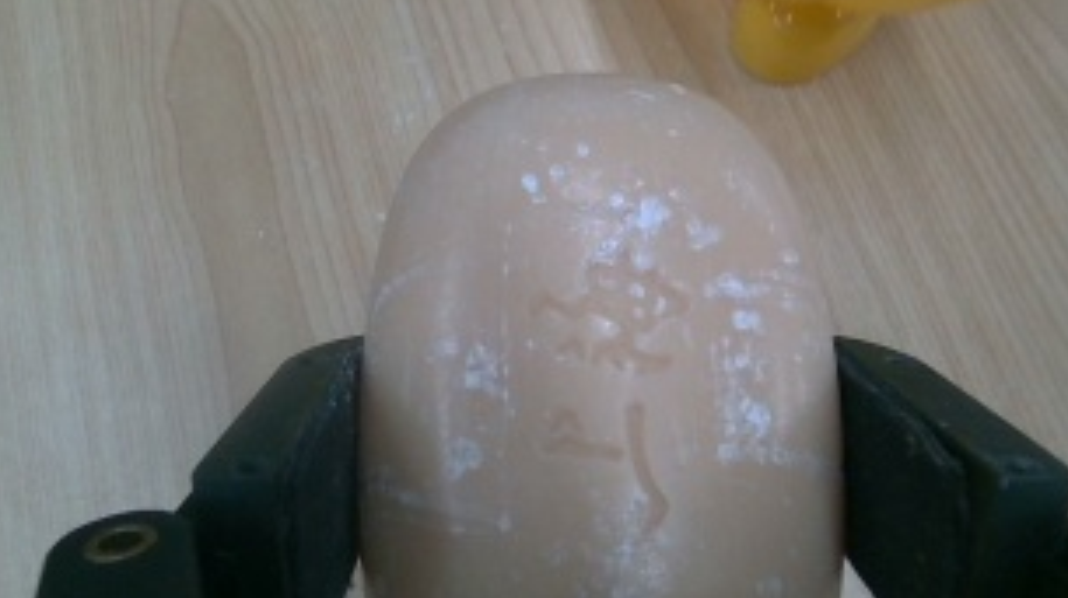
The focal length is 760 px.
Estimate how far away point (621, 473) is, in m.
0.07
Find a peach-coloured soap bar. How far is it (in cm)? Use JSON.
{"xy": [600, 403], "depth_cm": 7.1}
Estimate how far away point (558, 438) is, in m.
0.07
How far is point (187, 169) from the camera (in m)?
0.19
